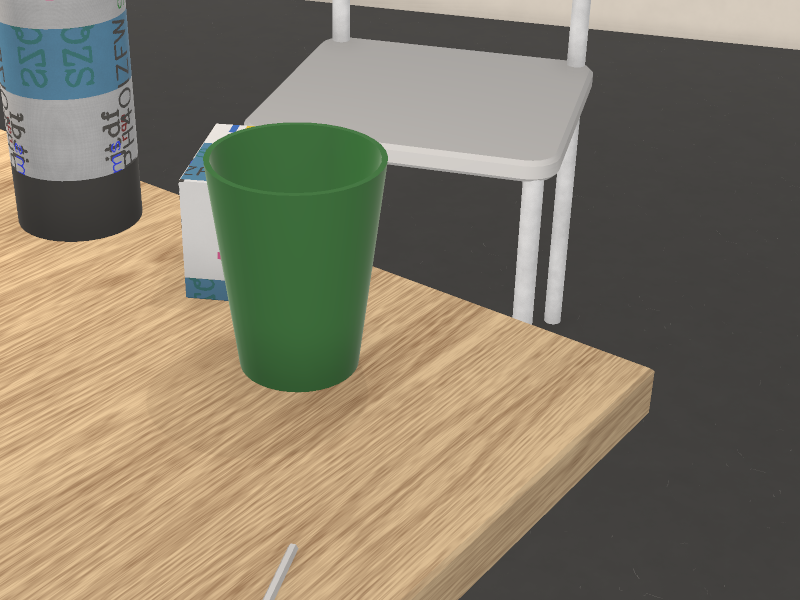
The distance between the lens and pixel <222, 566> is 54.0 cm.
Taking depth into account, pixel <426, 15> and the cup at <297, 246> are 325.3 cm apart.
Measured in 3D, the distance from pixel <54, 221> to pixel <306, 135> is 20.4 cm.
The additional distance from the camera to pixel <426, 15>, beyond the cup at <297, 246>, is 315.3 cm.
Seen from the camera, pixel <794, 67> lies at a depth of 343.7 cm.
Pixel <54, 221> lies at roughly 78.4 cm from the camera.
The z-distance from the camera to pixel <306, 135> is 66.2 cm.
